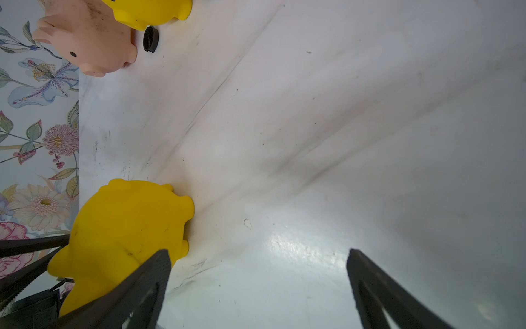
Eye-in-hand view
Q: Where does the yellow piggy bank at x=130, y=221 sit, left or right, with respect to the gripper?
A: I'd say left.
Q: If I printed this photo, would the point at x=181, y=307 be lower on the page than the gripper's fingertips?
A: Yes.
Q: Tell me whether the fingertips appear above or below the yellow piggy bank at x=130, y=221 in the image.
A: In the image, the fingertips are below the yellow piggy bank at x=130, y=221.
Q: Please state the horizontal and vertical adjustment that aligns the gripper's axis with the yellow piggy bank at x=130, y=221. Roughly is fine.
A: It's 12 cm left and 4 cm down.
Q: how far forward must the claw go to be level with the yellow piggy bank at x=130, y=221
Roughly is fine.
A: Estimated 6 cm.
